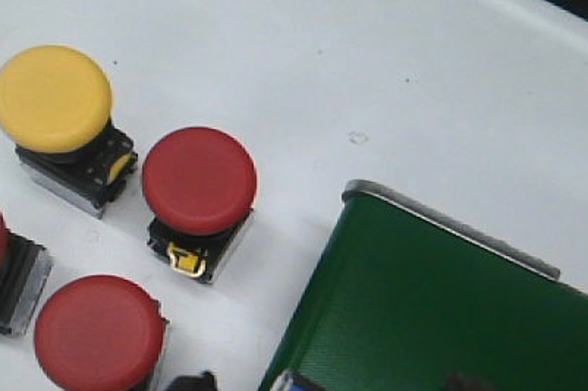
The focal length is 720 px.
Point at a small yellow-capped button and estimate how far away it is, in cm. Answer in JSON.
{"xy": [53, 100], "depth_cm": 23.9}
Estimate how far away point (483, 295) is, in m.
0.25
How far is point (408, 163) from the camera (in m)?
0.34
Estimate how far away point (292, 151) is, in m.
0.33
